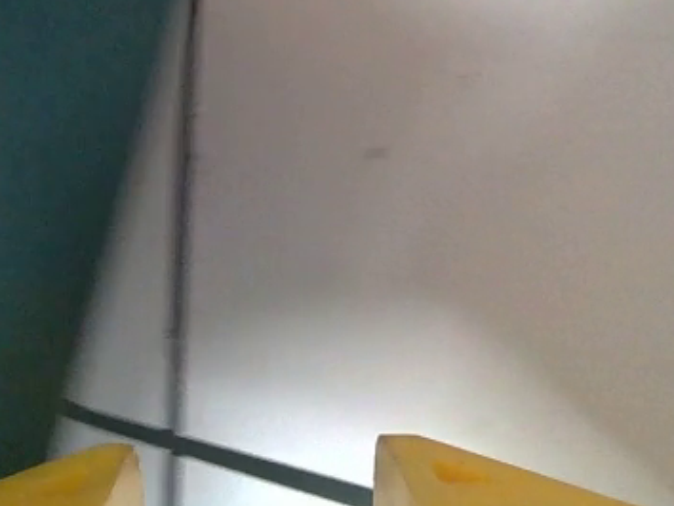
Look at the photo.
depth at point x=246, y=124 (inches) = 6
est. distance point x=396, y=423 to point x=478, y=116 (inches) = 2
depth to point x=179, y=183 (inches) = 6
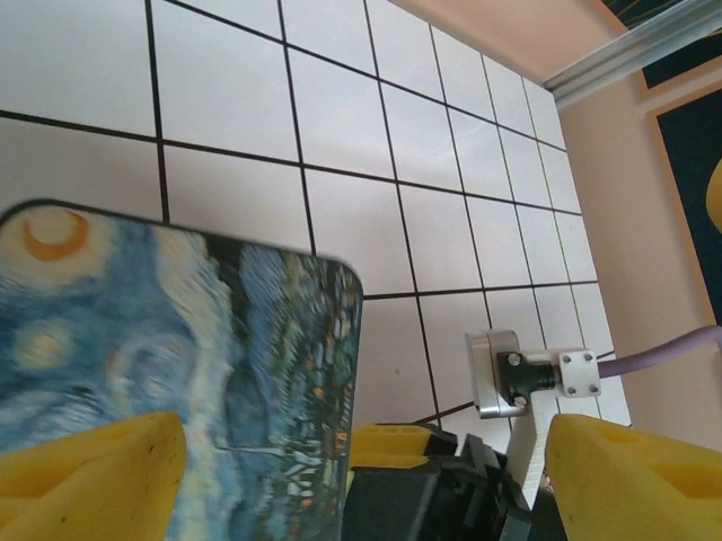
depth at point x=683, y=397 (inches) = 24
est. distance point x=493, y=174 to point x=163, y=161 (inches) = 15
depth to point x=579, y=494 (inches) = 3
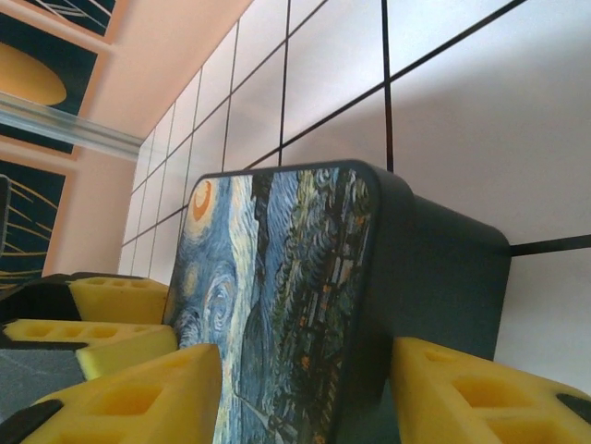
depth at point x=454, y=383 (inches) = 3
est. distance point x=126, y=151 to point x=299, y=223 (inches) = 30
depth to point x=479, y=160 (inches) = 6
